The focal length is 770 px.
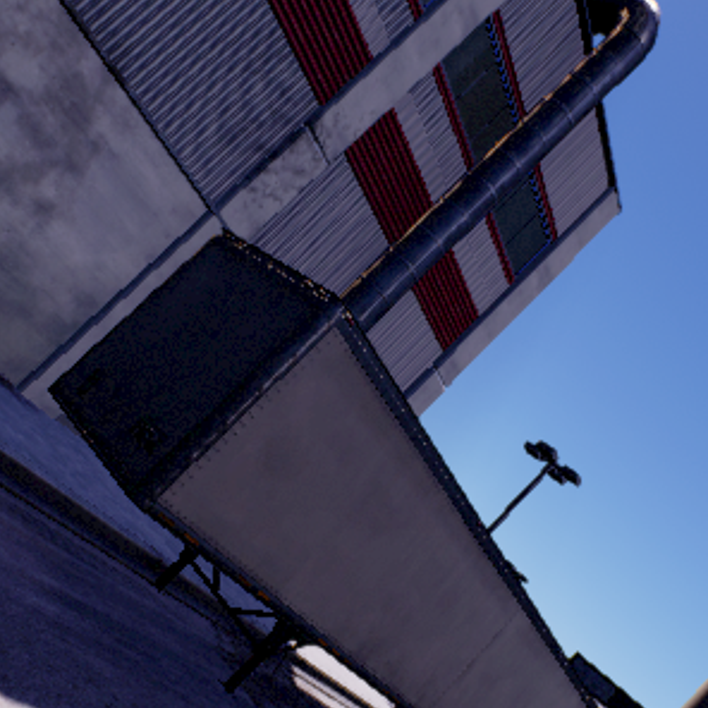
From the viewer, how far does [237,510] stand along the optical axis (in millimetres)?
8052

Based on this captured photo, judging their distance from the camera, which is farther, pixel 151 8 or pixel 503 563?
pixel 151 8

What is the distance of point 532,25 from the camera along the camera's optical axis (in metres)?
18.2

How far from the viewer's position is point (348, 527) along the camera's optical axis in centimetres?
925

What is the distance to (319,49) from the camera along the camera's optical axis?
49.4 ft

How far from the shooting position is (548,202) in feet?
69.6

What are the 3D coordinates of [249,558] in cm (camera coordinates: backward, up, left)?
(-845, -233, 117)

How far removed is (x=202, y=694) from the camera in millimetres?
8438

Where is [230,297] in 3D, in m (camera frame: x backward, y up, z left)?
(-8.62, 0.59, 1.37)

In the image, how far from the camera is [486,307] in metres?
21.5

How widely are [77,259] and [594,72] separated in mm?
11747

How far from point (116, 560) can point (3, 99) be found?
7215 millimetres

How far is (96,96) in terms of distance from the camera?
508 inches

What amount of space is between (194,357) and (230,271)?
1257 millimetres

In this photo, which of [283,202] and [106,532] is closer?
[106,532]

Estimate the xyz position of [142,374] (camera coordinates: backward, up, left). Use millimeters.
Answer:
(-8429, -258, 2328)

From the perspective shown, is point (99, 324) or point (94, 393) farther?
point (99, 324)

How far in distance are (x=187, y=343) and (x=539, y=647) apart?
963 centimetres

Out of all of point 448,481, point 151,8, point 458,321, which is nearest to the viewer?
point 448,481

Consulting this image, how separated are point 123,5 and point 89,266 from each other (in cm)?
427

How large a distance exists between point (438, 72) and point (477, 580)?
35.8 feet

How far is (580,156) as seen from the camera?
2122cm

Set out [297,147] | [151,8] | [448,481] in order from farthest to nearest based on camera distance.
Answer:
[297,147], [151,8], [448,481]
